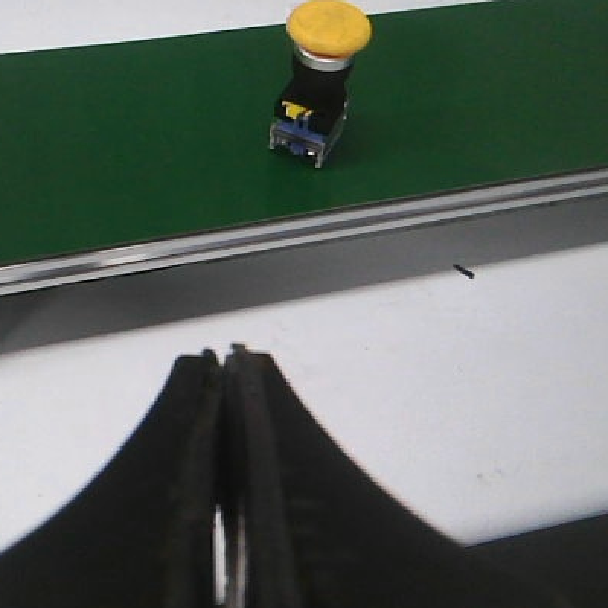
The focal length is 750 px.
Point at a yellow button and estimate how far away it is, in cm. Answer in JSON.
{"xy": [328, 28], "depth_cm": 33.2}
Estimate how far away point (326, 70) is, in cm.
33.8
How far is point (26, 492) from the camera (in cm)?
33.8
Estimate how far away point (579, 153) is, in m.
0.402
